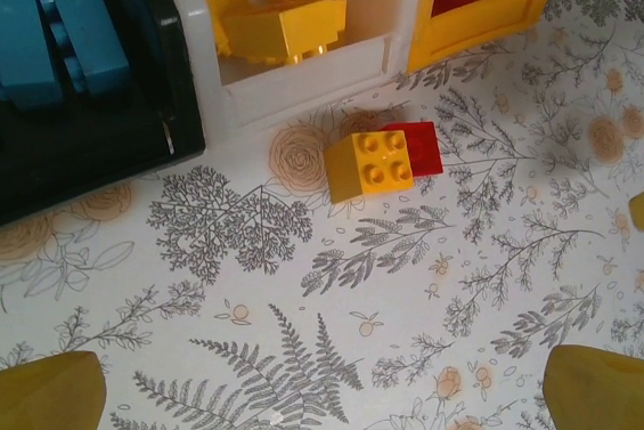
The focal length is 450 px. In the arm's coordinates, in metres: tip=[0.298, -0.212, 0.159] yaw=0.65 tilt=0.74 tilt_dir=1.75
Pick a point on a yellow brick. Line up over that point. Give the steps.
Yellow brick: at (372, 162)
Going straight down, the gripper lands at: (215, 325)
Offset right in the image ≈ 0.070 m
Offset up in the image ≈ 0.081 m
Image right, in the arm's axes = (cos(yaw), sin(yaw)) = (cos(0.65), sin(0.65)) = (0.796, 0.605)
Image up, in the arm's axes = (-sin(yaw), cos(yaw)) = (-0.605, 0.796)
Move = offset right × image right + offset up × image up = 0.070 × (0.796, 0.605) + 0.081 × (-0.605, 0.796) = (0.007, 0.107) m
Target = tip + move = (0.298, -0.212) + (0.007, 0.107) = (0.305, -0.105) m
Distance to move = √(0.007² + 0.107²) = 0.107 m
Lined up to begin with (within 0.02 m)? 0.107 ≥ 0.02, so no
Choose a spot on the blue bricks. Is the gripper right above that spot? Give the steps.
Blue bricks: at (49, 10)
Going straight down, the gripper lands at: (215, 325)
Offset right in the image ≈ -0.080 m
Offset up in the image ≈ 0.138 m
Image right, in the arm's axes = (cos(yaw), sin(yaw)) = (cos(0.65), sin(0.65)) = (0.796, 0.605)
Image up, in the arm's axes = (-sin(yaw), cos(yaw)) = (-0.605, 0.796)
Move = offset right × image right + offset up × image up = -0.080 × (0.796, 0.605) + 0.138 × (-0.605, 0.796) = (-0.147, 0.061) m
Target = tip + move = (0.298, -0.212) + (-0.147, 0.061) = (0.151, -0.151) m
Distance to move = √((-0.147)² + 0.061²) = 0.159 m
Lined up (within 0.02 m)? 0.159 ≥ 0.02, so no
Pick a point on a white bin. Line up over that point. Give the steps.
White bin: at (301, 87)
Going straight down, the gripper lands at: (215, 325)
Offset right in the image ≈ 0.032 m
Offset up in the image ≈ 0.114 m
Image right, in the arm's axes = (cos(yaw), sin(yaw)) = (cos(0.65), sin(0.65)) = (0.796, 0.605)
Image up, in the arm's axes = (-sin(yaw), cos(yaw)) = (-0.605, 0.796)
Move = offset right × image right + offset up × image up = 0.032 × (0.796, 0.605) + 0.114 × (-0.605, 0.796) = (-0.043, 0.110) m
Target = tip + move = (0.298, -0.212) + (-0.043, 0.110) = (0.255, -0.102) m
Distance to move = √((-0.043)² + 0.110²) = 0.118 m
Lined up to begin with (within 0.02 m)? 0.118 ≥ 0.02, so no
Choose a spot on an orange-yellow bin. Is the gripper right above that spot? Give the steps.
Orange-yellow bin: at (481, 23)
Going straight down, the gripper lands at: (215, 325)
Offset right in the image ≈ 0.148 m
Offset up in the image ≈ 0.175 m
Image right, in the arm's axes = (cos(yaw), sin(yaw)) = (cos(0.65), sin(0.65)) = (0.796, 0.605)
Image up, in the arm's axes = (-sin(yaw), cos(yaw)) = (-0.605, 0.796)
Move = offset right × image right + offset up × image up = 0.148 × (0.796, 0.605) + 0.175 × (-0.605, 0.796) = (0.012, 0.229) m
Target = tip + move = (0.298, -0.212) + (0.012, 0.229) = (0.310, 0.017) m
Distance to move = √(0.012² + 0.229²) = 0.229 m
Lined up (within 0.02 m)? 0.229 ≥ 0.02, so no
